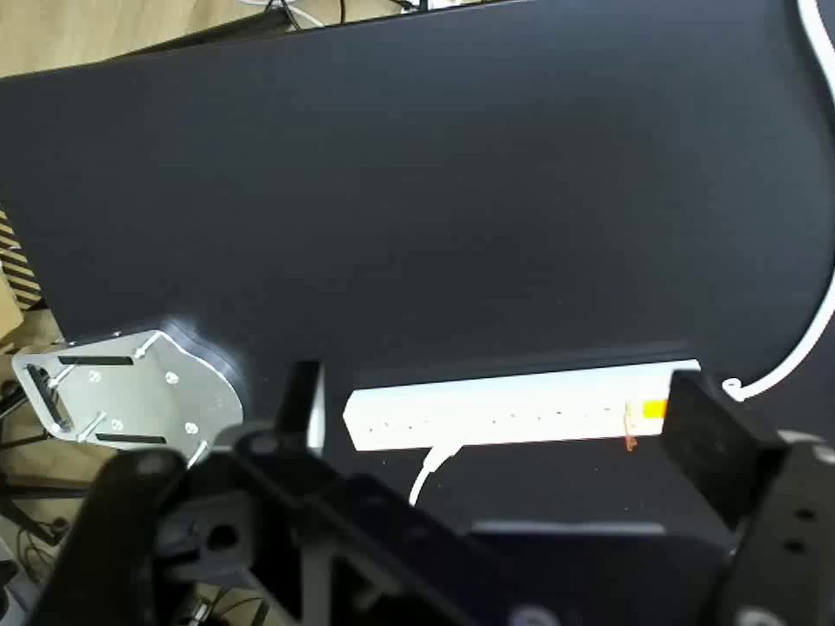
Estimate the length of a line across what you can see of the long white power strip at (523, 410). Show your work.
Real size ≈ 6.3 cm
Edge pixels: (520, 375), (526, 441)
Size in the image = √((526 − 520)² + (441 − 375)²) = 66 px
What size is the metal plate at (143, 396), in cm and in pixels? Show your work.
Real size ≈ 27.7 cm
Edge pixels: (12, 366), (242, 409)
Size in the image = √((242 − 12)² + (409 − 366)²) = 234 px
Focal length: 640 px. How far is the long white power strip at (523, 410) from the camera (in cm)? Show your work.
Depth = focal length × real size / size in the image = 640 × 6.3 / 66 = 61.1 cm
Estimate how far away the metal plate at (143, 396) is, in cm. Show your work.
Depth = focal length × real size / size in the image = 640 × 27.7 / 234 = 75.8 cm
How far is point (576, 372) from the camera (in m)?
0.578
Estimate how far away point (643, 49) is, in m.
0.438
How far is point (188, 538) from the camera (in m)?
0.111
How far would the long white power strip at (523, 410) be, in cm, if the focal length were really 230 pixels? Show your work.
Depth = focal length × real size / size in the image = 230 × 6.3 / 66 = 22.0 cm
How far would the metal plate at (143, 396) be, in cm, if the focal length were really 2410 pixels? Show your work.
Depth = focal length × real size / size in the image = 2410 × 27.7 / 234 = 285.3 cm
